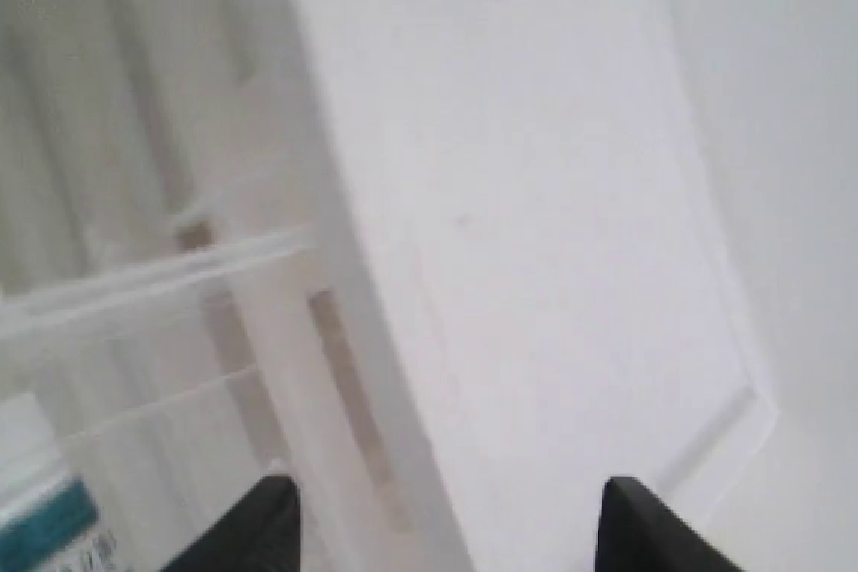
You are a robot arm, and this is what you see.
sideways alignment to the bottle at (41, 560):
Left: 10 cm
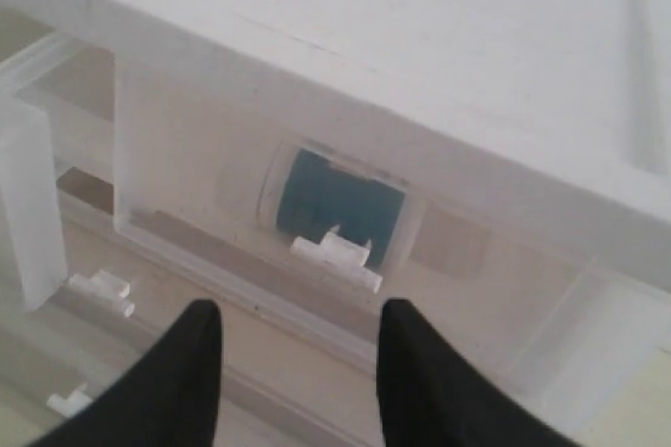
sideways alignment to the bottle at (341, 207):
Right: 1 cm
